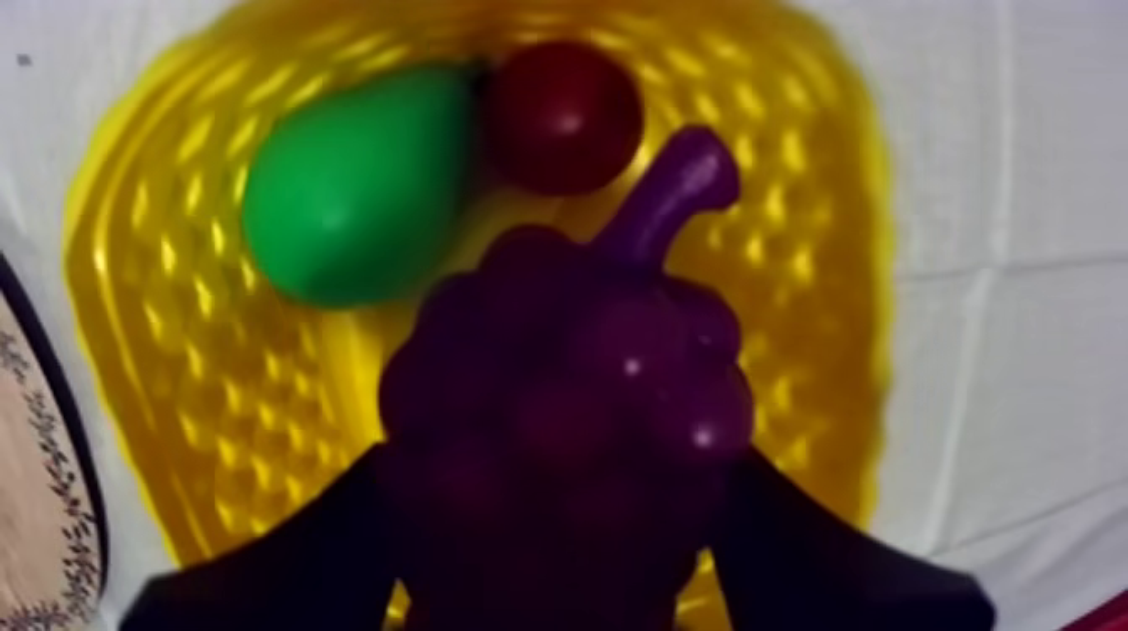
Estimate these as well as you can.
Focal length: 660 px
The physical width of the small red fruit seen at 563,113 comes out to two inches.
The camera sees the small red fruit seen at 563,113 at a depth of seven inches.
